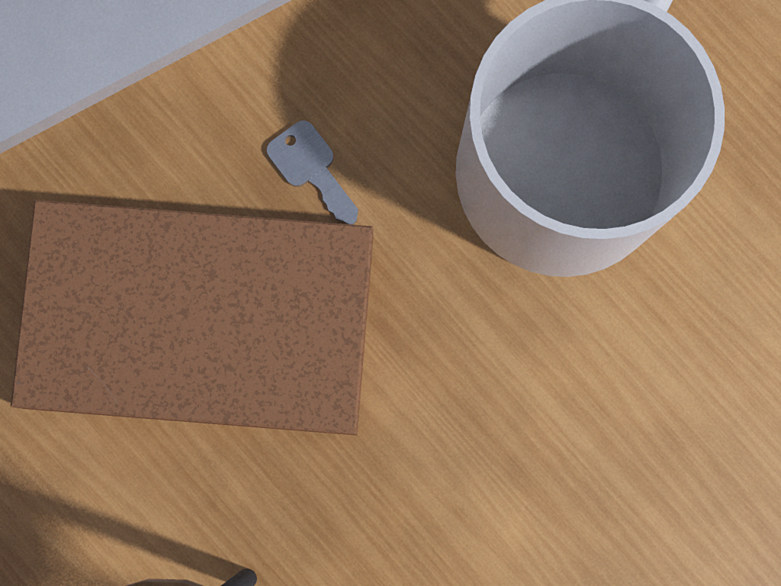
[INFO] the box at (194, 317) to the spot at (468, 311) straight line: 3.8 inches
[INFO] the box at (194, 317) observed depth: 17.6 inches
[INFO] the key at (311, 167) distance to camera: 18.6 inches
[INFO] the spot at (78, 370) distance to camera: 17.5 inches
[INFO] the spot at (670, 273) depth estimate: 18.5 inches
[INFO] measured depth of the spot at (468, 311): 18.4 inches
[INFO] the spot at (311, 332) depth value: 17.5 inches
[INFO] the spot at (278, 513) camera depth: 18.0 inches
